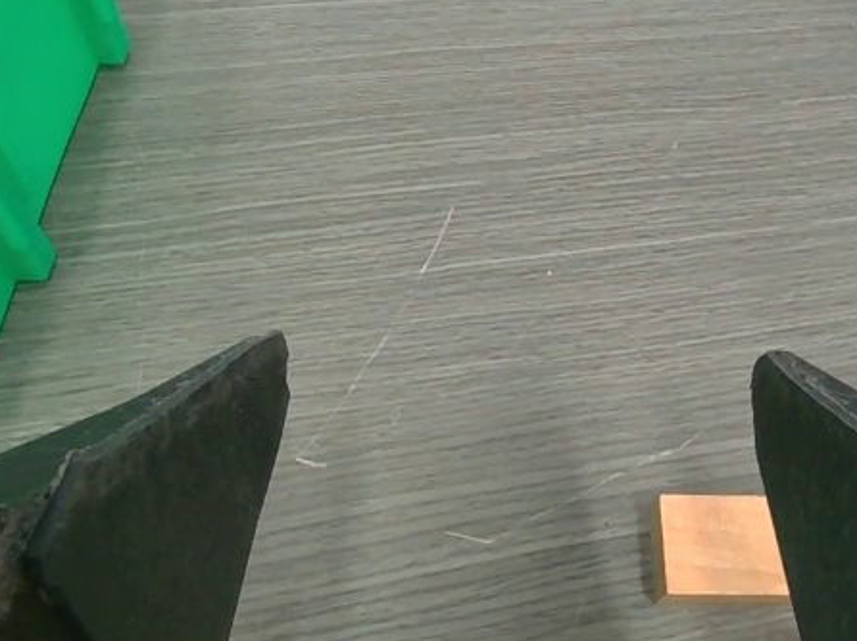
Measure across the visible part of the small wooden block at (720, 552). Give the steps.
Real size: about 2.5 cm
Endpoints: (720, 598), (722, 495)
Apparent size = sqrt((722 - 720)^2 + (598 - 495)^2) = 103 px
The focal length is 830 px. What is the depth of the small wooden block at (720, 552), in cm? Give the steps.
Distance = focal length * real size / apparent size = 830 * 2.5 / 103 = 20.1 cm
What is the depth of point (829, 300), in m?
0.272
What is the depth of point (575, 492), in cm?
22.6
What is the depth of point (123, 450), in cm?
9.3
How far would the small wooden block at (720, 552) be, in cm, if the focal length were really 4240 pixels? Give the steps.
Distance = focal length * real size / apparent size = 4240 * 2.5 / 103 = 102.9 cm
